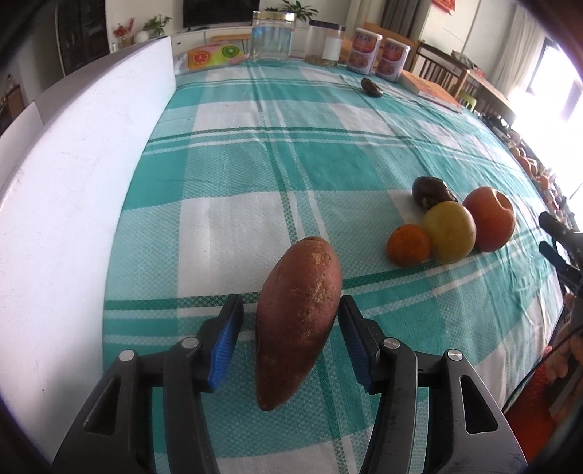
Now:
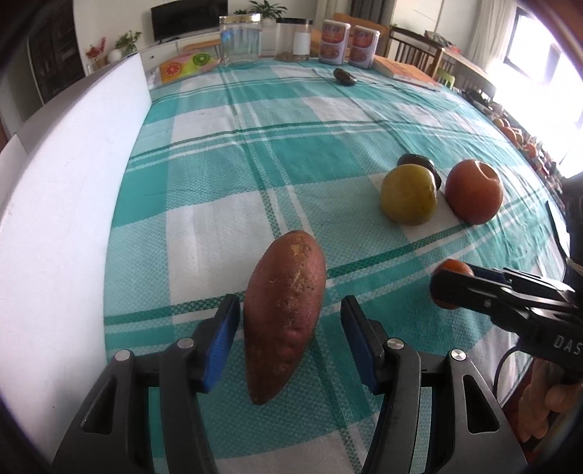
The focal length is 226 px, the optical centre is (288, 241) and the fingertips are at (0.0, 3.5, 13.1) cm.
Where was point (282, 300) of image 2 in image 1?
[302, 310]
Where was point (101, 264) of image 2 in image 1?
[108, 246]
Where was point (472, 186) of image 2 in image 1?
[486, 214]
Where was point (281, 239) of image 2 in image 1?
[301, 245]
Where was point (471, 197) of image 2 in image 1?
[484, 223]
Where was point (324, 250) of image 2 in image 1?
[339, 260]
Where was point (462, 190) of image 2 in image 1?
[477, 216]
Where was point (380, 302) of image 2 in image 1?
[387, 318]
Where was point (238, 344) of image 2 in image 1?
[242, 345]
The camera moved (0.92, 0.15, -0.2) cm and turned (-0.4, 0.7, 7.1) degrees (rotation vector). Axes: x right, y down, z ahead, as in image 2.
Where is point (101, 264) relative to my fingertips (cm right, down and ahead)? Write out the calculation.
Match in image 1: (108, 246)
Lens distortion: too large to triangulate
Estimated depth ≈ 12.5 cm
Right of the camera ≈ -14.0 cm
Down from the camera ≈ 1.7 cm
Offset = (right, down, depth) − fingertips = (-14.0, 1.7, 12.5) − (0.0, 3.5, 13.1) = (-14.0, -1.8, -0.6) cm
Between the fingers? no
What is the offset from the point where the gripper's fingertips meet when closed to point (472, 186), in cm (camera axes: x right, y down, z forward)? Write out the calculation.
Match in image 1: (486, 214)
Lens distortion: too large to triangulate
Estimated depth ≈ 14.9 cm
Right of the camera ≈ 16.6 cm
Down from the camera ≈ -5.0 cm
Offset = (right, down, depth) − fingertips = (16.6, -5.0, 14.9) − (0.0, 3.5, 13.1) = (16.6, -8.5, 1.8) cm
Between the fingers? no
